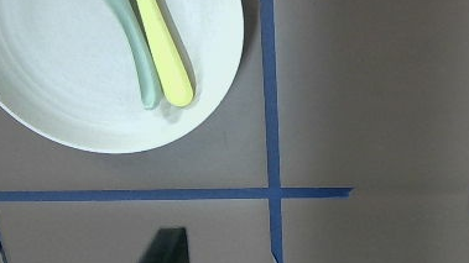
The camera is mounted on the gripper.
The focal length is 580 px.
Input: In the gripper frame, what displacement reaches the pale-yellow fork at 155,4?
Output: Left by 0.133 metres, up by 0.053 metres, forward by 0.260 metres
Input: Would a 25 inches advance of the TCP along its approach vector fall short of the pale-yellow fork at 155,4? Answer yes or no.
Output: No
